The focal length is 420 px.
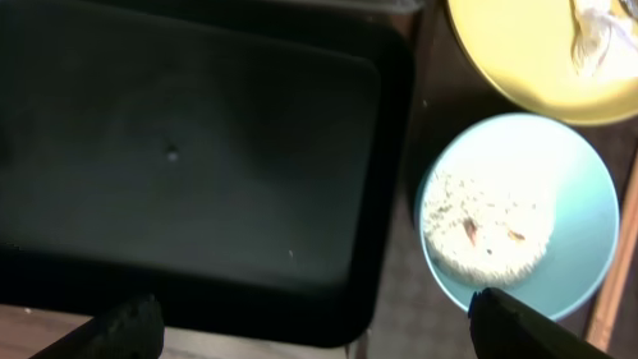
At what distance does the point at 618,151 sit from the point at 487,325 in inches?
10.79

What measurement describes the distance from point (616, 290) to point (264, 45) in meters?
0.295

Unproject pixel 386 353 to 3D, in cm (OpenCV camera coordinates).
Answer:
(4.4, 11.4, 27.7)

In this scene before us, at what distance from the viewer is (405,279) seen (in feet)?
0.909

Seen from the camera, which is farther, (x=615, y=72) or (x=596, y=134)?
(x=596, y=134)

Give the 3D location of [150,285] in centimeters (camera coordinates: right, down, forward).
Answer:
(-10.5, 6.6, 25.9)

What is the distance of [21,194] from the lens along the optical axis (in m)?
0.249

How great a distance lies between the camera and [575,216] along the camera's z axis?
0.282m

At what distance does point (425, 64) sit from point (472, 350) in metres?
0.195

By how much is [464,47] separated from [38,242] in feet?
0.961

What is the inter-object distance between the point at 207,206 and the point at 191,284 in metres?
0.050

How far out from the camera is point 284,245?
0.878ft

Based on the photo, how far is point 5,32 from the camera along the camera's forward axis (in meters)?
0.246

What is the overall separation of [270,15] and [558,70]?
7.82 inches

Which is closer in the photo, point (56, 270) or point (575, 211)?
point (56, 270)

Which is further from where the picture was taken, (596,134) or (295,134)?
(596,134)

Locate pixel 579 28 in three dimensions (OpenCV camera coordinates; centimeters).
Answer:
(18.1, -10.5, 28.3)

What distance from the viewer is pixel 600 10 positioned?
0.862ft

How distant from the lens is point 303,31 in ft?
0.832

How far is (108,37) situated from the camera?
0.827ft

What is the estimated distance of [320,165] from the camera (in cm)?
26.9
